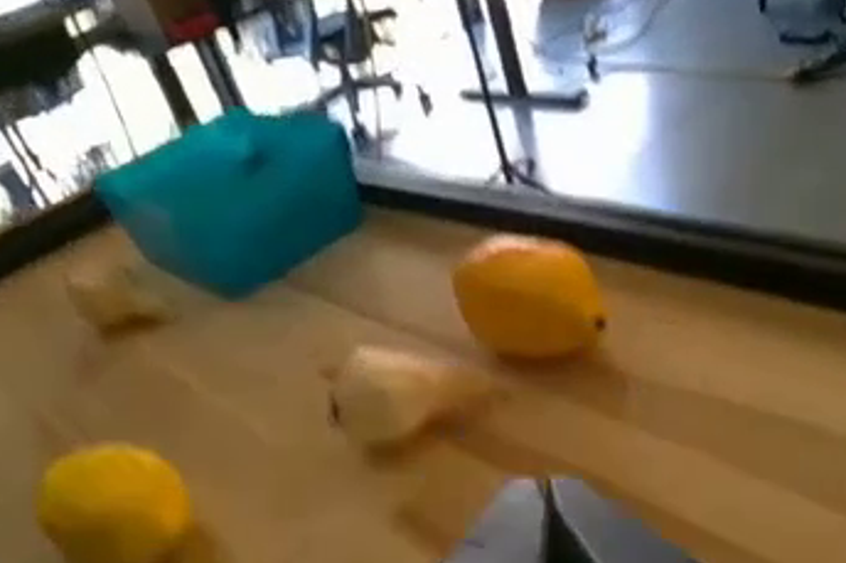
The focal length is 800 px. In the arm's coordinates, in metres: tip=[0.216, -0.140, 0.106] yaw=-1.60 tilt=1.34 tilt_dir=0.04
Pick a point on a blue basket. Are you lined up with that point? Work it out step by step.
Blue basket: at (232, 200)
Spot straight below the gripper: below the image
Offset right in the image ≈ -0.174 m
Offset up in the image ≈ 0.347 m
Image right, in the arm's axes = (cos(yaw), sin(yaw)) = (cos(-1.60), sin(-1.60)) = (-0.029, -1.000)
Image up, in the arm's axes = (-sin(yaw), cos(yaw)) = (1.000, -0.029)
Move = offset right × image right + offset up × image up = -0.174 × (-0.029, -1.000) + 0.347 × (1.000, -0.029) = (0.352, 0.164) m
Goal = tip + move = (0.216, -0.140) + (0.352, 0.164) = (0.568, 0.024) m
Distance to move = √(0.352² + 0.164²) = 0.388 m
Lined up (within 0.02 m)? 0.388 ≥ 0.02, so no
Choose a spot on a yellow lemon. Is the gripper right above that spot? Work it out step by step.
Yellow lemon: at (527, 296)
Spot straight below the gripper: below the image
Offset right in the image ≈ -0.013 m
Offset up in the image ≈ 0.210 m
Image right, in the arm's axes = (cos(yaw), sin(yaw)) = (cos(-1.60), sin(-1.60)) = (-0.029, -1.000)
Image up, in the arm's axes = (-sin(yaw), cos(yaw)) = (1.000, -0.029)
Move = offset right × image right + offset up × image up = -0.013 × (-0.029, -1.000) + 0.210 × (1.000, -0.029) = (0.210, 0.007) m
Goal = tip + move = (0.216, -0.140) + (0.210, 0.007) = (0.426, -0.133) m
Distance to move = √(0.210² + 0.007²) = 0.210 m
Lined up (within 0.02 m)? 0.210 ≥ 0.02, so no
